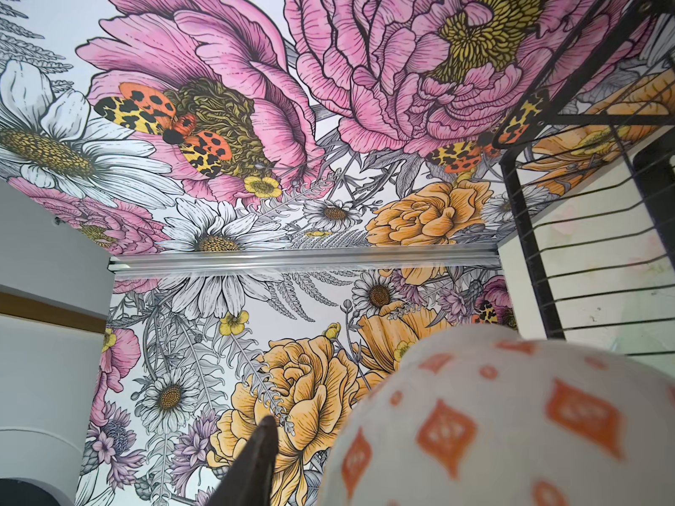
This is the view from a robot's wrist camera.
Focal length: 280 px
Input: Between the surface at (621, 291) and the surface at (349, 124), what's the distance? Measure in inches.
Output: 18.5 in
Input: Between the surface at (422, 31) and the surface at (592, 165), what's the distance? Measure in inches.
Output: 15.8 in
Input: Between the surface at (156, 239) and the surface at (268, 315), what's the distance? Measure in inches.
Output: 11.4 in
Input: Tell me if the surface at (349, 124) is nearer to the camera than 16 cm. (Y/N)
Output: N
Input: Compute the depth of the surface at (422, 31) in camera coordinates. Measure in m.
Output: 0.285 m
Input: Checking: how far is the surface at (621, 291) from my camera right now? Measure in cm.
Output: 43.7 cm
